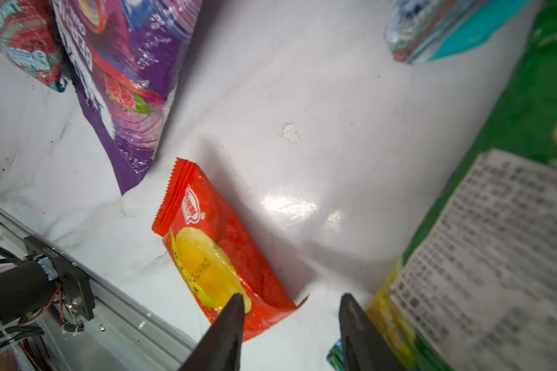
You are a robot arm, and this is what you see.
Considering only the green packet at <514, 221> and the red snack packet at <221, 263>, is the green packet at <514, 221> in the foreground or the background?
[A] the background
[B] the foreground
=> [B] the foreground
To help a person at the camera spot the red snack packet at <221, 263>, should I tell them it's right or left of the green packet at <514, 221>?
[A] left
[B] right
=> [A] left
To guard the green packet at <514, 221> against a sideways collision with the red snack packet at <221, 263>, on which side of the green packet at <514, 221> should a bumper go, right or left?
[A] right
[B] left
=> [B] left
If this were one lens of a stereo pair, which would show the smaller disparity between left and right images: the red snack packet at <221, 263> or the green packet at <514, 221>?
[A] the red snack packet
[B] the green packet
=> [A] the red snack packet
